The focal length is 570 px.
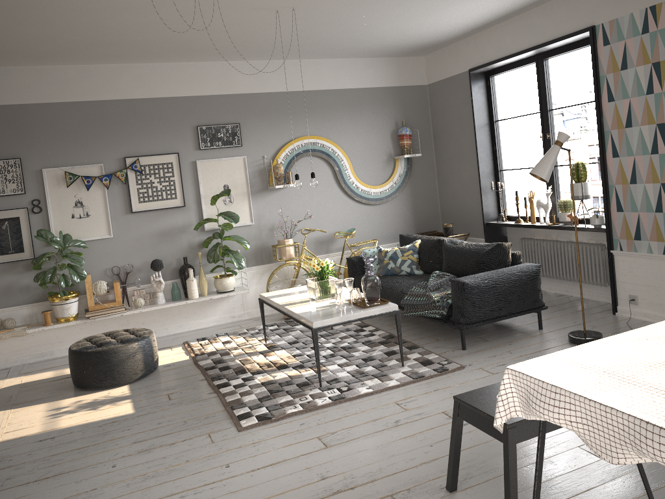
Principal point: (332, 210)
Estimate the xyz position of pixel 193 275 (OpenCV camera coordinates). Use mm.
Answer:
(-1533, 725, 6352)

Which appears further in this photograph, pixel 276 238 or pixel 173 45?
pixel 276 238

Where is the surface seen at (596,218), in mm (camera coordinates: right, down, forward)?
(2458, 78, 5349)

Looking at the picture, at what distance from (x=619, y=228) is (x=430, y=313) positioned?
1.89m

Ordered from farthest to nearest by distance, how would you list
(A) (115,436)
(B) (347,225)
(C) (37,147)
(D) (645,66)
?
(B) (347,225)
(C) (37,147)
(D) (645,66)
(A) (115,436)

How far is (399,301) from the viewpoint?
5523mm

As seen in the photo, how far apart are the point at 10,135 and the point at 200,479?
4302 millimetres

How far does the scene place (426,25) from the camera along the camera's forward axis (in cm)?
600

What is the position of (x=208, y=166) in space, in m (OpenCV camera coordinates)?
(-1.42, -0.50, 6.54)

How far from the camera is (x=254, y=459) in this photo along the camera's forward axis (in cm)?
326

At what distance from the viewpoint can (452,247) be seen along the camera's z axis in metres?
5.70

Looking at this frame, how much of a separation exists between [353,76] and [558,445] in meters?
5.22

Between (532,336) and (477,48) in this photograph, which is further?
(477,48)

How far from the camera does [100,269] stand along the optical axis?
6130mm

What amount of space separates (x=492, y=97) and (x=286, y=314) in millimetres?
3794

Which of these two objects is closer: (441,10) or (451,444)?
(451,444)

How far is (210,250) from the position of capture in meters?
6.34

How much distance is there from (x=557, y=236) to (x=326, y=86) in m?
3.23

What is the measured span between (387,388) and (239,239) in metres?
2.94

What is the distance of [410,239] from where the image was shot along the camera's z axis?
256 inches

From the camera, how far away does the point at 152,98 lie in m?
6.32

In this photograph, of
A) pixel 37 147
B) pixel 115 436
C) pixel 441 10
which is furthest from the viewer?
pixel 37 147

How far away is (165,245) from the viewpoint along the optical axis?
639cm
